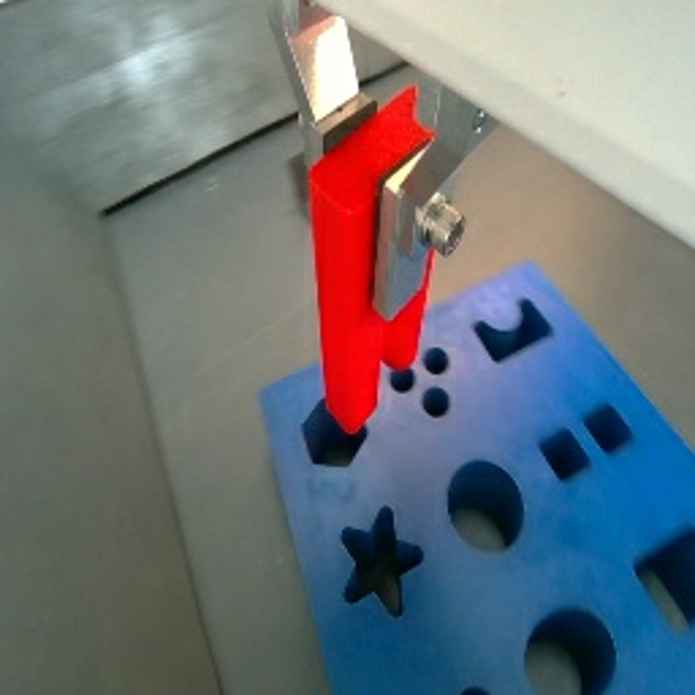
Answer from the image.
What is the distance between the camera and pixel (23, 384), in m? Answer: The camera is 0.291 m from pixel (23, 384).
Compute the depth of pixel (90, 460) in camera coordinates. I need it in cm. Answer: I'd say 28.8 cm.
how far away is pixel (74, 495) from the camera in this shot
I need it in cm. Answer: I'd say 26.5 cm.
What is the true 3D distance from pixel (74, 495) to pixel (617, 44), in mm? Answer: I get 308 mm.
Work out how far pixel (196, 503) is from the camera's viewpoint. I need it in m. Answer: 0.317 m from the camera.
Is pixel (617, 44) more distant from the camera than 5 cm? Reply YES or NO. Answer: YES
